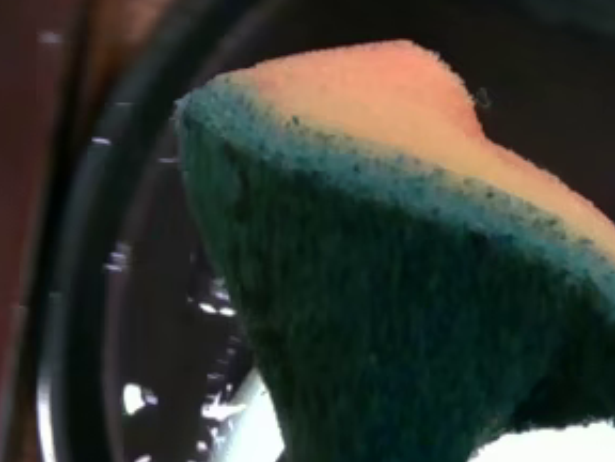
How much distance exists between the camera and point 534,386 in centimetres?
6.8

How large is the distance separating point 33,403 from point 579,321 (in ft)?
0.634

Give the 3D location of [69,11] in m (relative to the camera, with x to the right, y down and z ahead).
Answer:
(-0.072, -0.067, 0.217)

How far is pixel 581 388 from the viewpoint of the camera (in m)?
0.067

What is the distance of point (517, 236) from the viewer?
0.199 ft

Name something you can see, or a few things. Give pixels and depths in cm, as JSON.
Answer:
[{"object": "teal-and-yellow sponge", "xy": [404, 321], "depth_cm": 6.4}]

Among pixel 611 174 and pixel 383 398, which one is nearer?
pixel 383 398

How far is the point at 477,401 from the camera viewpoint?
6.7cm

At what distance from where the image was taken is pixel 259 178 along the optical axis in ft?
0.207

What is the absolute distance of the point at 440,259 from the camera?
0.202 feet

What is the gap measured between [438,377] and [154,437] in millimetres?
186

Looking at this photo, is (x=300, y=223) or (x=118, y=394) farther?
(x=118, y=394)

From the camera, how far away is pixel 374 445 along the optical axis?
0.226ft

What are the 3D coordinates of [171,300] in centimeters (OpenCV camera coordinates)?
(-4.2, 2.2, 22.7)

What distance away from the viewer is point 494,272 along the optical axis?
0.062 meters

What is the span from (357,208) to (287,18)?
166 mm

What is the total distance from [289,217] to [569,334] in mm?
29
